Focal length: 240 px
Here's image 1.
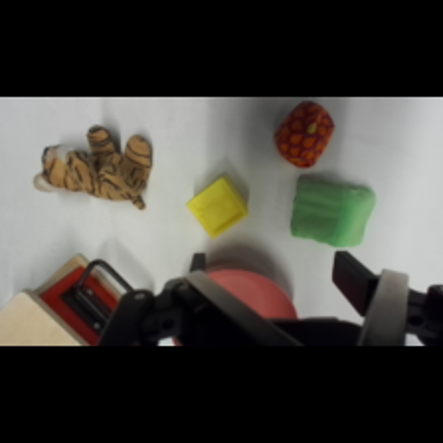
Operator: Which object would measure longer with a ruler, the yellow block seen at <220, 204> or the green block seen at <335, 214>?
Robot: The green block.
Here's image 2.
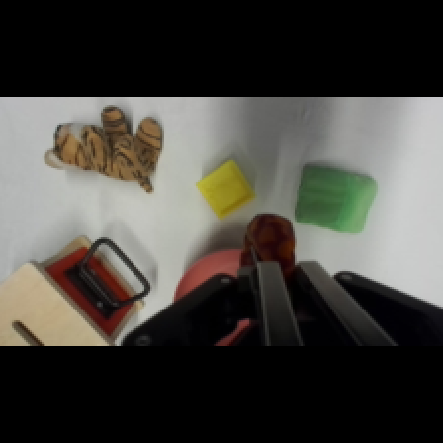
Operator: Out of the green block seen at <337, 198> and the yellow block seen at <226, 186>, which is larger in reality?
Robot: The green block.
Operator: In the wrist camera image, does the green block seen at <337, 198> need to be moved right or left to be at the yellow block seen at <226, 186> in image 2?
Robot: Left.
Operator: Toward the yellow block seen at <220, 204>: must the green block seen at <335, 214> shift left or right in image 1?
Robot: Left.
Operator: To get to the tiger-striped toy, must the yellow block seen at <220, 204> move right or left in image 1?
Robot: Left.
